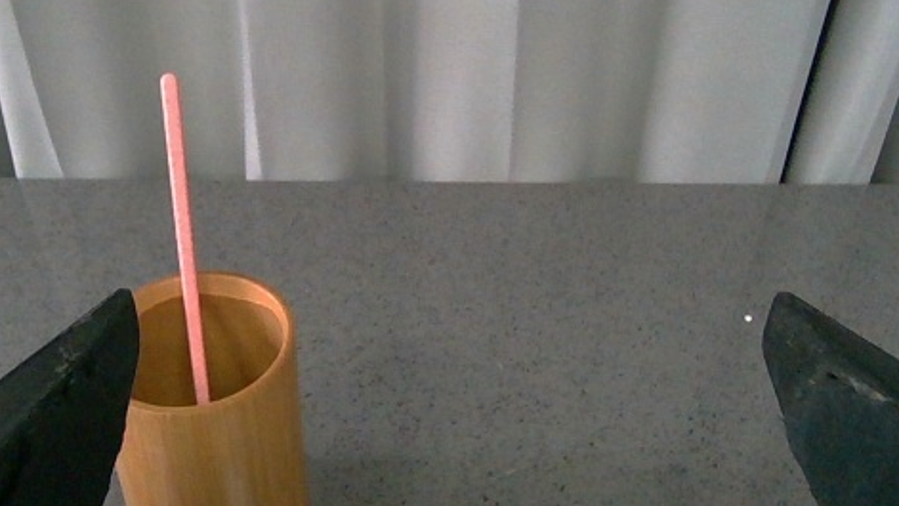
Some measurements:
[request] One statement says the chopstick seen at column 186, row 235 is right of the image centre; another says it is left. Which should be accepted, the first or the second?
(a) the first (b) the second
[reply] b
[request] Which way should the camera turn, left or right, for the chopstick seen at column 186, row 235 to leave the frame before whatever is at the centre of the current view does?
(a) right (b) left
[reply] a
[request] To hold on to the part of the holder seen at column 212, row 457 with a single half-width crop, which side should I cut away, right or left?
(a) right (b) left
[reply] a
